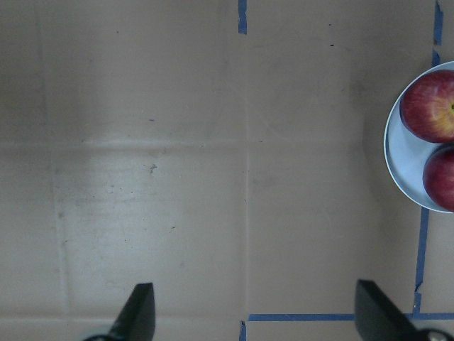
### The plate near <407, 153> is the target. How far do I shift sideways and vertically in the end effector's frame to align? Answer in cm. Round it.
Right: 21 centimeters; up: 5 centimeters.

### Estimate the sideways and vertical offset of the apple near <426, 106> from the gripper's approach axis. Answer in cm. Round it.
Right: 19 centimeters; up: 11 centimeters.

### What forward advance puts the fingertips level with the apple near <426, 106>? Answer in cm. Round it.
19 centimeters.

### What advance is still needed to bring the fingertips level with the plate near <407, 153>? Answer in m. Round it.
0.26 meters.

